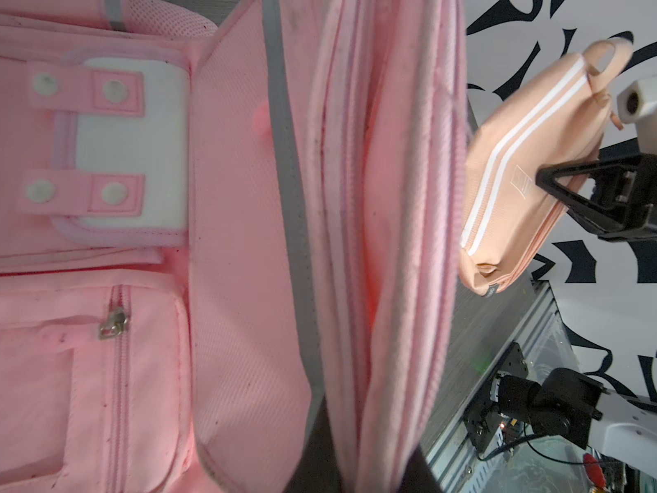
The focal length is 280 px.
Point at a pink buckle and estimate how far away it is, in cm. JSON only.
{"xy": [58, 192], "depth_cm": 18.0}
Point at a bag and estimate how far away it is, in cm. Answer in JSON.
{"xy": [545, 129], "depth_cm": 24.4}
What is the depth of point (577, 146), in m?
0.26
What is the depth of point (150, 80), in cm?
20.8
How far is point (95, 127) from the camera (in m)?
0.20
